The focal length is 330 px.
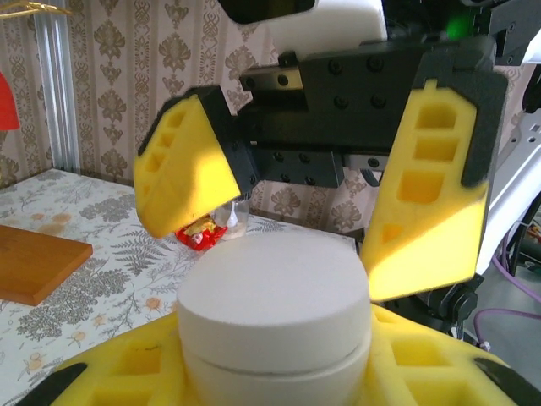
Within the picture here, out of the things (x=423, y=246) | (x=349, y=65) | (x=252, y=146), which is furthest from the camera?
(x=252, y=146)

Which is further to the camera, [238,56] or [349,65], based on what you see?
[238,56]

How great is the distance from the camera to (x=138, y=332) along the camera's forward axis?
7.4cm

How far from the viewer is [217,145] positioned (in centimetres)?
16.4

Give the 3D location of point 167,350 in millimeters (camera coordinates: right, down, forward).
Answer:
(-21, 30, 66)

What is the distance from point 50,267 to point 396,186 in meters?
0.51

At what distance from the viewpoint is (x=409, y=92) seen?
4.89 inches

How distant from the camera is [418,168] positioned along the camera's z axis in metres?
0.09

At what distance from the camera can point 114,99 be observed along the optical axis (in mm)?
725

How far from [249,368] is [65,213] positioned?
66.9cm

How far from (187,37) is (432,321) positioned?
0.65 metres

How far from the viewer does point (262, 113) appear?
0.557 ft

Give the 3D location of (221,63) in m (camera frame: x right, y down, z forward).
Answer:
(-0.103, -0.280, 0.659)

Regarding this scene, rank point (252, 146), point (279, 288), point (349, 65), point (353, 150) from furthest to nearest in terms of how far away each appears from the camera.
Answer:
point (252, 146), point (353, 150), point (349, 65), point (279, 288)

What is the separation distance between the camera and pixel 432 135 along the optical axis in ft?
0.30

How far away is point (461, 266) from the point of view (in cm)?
8.9

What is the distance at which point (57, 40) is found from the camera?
2.211 feet

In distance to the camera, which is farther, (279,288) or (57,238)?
(57,238)

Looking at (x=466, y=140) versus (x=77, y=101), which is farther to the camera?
(x=77, y=101)

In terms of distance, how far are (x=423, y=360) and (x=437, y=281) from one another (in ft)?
0.10

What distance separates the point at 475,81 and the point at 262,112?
0.327 ft

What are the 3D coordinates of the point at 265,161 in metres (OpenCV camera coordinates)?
(-0.004, -0.023, 0.185)

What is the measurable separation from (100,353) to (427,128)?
103 millimetres
